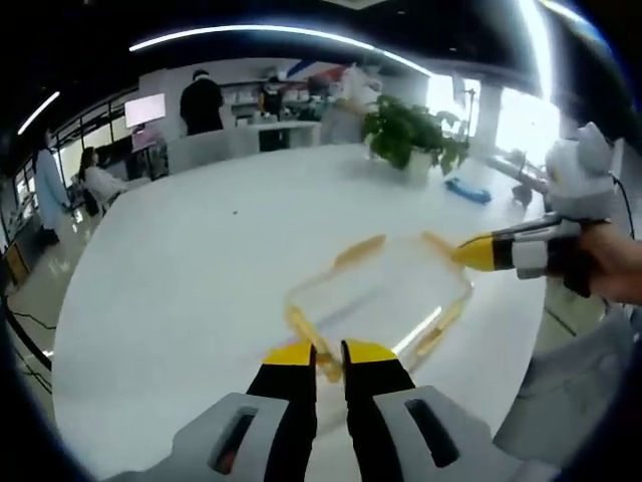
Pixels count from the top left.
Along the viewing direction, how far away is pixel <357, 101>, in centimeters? 126.4 centimeters
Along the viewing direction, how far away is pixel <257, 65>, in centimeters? 339.3 centimeters
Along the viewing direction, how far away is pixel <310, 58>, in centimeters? 382.3 centimeters
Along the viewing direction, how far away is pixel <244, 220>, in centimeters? 42.5 centimeters
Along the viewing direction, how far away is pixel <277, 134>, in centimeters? 352.6 centimeters
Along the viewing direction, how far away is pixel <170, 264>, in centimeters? 29.8 centimeters
